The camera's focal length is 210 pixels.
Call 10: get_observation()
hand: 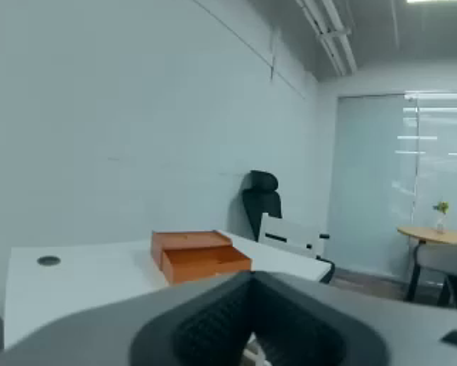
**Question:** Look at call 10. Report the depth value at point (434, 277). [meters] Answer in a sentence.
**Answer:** The distance between the lens and point (434, 277) is 1.70 metres.

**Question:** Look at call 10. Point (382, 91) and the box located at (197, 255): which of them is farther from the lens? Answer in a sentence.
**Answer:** Between point (382, 91) and the box located at (197, 255), the one lying at greater depth is point (382, 91).

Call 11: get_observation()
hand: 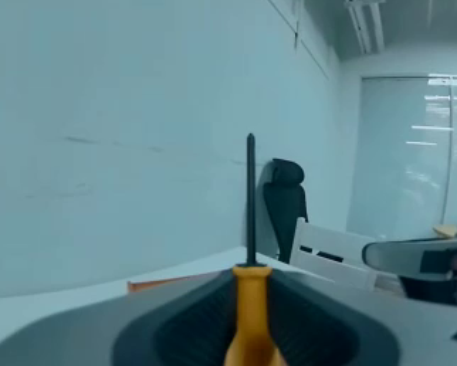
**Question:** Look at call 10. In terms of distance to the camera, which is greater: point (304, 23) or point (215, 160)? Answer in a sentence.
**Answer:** For point (304, 23) versus point (215, 160), the deeper object is point (304, 23).

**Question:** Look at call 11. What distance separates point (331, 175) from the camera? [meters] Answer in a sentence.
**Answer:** From where the picture was taken, point (331, 175) is about 2.25 metres away.

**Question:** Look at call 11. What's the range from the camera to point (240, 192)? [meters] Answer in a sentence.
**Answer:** The picture puts point (240, 192) at a depth of 1.13 metres.

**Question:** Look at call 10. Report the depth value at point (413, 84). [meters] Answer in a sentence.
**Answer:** The picture puts point (413, 84) at a depth of 1.96 metres.

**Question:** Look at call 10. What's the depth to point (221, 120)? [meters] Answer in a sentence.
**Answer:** The z-distance from the camera to point (221, 120) is 1.40 metres.

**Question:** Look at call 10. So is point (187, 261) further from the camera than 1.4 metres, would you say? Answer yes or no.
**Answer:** no

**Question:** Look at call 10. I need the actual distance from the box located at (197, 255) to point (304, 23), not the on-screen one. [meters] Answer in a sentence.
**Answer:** As the crow flies, the box located at (197, 255) to point (304, 23) is 3.10 metres.

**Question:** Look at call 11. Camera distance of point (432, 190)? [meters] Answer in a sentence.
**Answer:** The z-distance from the camera to point (432, 190) is 1.70 metres.

